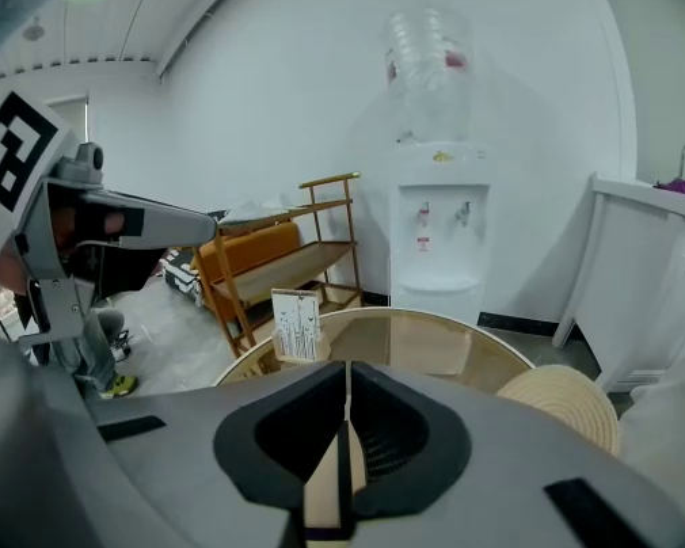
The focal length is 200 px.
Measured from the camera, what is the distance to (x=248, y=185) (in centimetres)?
150.0

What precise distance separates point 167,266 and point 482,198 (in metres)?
2.008

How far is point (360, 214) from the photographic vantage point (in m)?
1.122

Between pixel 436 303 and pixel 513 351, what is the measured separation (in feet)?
0.965

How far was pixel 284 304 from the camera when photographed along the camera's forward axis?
36.8cm

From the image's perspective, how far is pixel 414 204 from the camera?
531 mm

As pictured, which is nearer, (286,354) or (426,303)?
(286,354)

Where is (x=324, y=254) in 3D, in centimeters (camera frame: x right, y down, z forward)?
(-8.7, -9.7, 100.2)

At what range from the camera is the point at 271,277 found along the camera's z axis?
30.54 inches

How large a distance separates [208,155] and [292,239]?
4.586 ft

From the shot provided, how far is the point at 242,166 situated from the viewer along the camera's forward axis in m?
1.462

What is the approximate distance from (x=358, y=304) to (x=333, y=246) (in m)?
0.360

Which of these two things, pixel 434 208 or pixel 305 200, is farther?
pixel 305 200

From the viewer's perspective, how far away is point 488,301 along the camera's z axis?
2.972 feet

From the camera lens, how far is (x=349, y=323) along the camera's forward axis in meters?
0.498

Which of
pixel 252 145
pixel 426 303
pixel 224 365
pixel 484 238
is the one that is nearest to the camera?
pixel 484 238

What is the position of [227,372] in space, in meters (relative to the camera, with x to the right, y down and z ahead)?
(-0.221, 0.190, 0.347)

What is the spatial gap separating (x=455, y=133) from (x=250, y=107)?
150.8 cm

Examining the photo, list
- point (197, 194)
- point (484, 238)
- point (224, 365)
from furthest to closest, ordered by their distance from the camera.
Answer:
point (197, 194)
point (224, 365)
point (484, 238)

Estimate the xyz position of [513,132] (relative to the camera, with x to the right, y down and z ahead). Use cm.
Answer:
(68.9, -56.3, 56.1)

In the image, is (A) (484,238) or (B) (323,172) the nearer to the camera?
(A) (484,238)

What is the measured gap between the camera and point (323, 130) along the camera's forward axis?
1.009 m

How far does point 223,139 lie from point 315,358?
2027 millimetres
